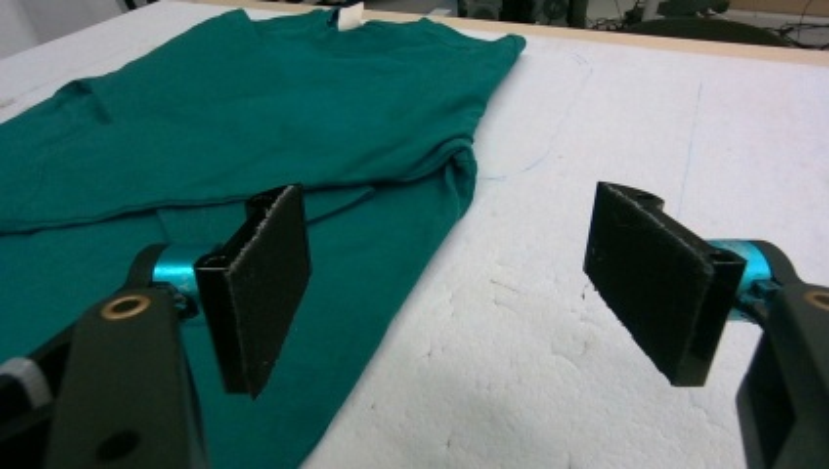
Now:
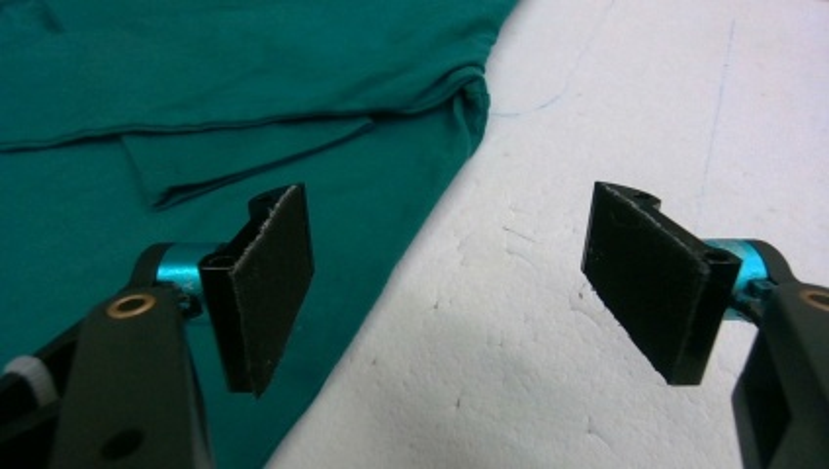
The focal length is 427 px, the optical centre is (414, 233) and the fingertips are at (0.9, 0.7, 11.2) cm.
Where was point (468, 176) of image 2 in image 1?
[458, 235]
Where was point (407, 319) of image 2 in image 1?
[403, 366]
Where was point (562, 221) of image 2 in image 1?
[544, 273]
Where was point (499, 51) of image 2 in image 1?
[487, 121]
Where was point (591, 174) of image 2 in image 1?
[571, 228]
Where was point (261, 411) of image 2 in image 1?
[268, 450]
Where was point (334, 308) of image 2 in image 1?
[337, 358]
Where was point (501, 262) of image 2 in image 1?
[489, 312]
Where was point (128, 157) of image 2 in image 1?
[162, 229]
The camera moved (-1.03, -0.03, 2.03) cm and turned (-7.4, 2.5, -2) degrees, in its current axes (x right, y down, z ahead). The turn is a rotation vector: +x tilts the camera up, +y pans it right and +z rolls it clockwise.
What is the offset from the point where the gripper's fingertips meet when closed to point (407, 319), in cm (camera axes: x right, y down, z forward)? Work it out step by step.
Match in image 1: (403, 366)
Lens distortion: small
With the camera's turn undone = (403, 366) rotated by (7.4, -2.5, 2) degrees = (381, 307)
Shift in x = 381 - 407 = -26 px
Pixels from centre = 381 - 414 = -33 px
Depth = (focal length · move right - pixels from centre · move ahead) / shift = (427 · (-1.03) - (-33) · 2.03) / (-26) = (-439.81 - (-66.99)) / (-26) = -372.82 / (-26) = 14.3 cm
Right of the camera = (x - centre x) · depth / focal length = (407 - 414) · 14.3 / 427 = -0.2 cm
Down from the camera = (y - centre y) · depth / focal length = (319 - 233) · 14.3 / 427 = 2.9 cm
Offset = (right, down, depth) - fingertips = (-0.2, 2.9, 14.3) - (0.9, 0.7, 11.2) = (-1.1, 2.2, 3.1) cm
Between the fingers? no
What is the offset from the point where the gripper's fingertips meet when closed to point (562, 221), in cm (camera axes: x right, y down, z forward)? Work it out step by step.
Match in image 1: (544, 273)
Lens distortion: small
With the camera's turn undone = (544, 273) rotated by (7.4, -2.5, 2) degrees = (523, 222)
Shift in x = 523 - 562 = -39 px
Pixels from centre = 523 - 414 = 109 px
Depth = (focal length · move right - pixels from centre · move ahead) / shift = (427 · (-1.03) - 109 · 2.03) / (-39) = (-439.81 - 221.27) / (-39) = -661.08 / (-39) = 17.0 cm
Right of the camera = (x - centre x) · depth / focal length = (562 - 414) · 17.0 / 427 = 5.9 cm
Down from the camera = (y - centre y) · depth / focal length = (221 - 233) · 17.0 / 427 = -0.5 cm
Offset = (right, down, depth) - fingertips = (5.9, -0.5, 17.0) - (0.9, 0.7, 11.2) = (5.0, -1.2, 5.8) cm
Between the fingers? no
